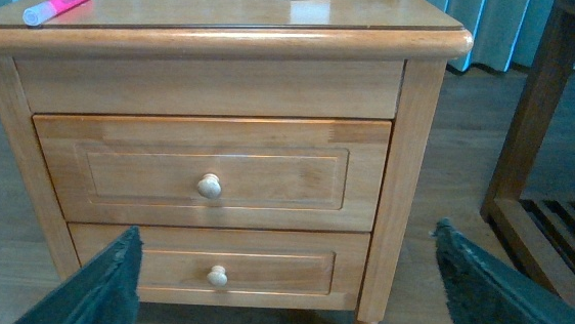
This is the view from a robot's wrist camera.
With sorted(objs, key=lambda o: -o.x), would the drawer @ column 121, row 170 appear before or after a detection at the image's centre column?

after

Cutting the print down the middle and keeping only the left piece, would you still have most of the drawer @ column 121, row 170?

yes

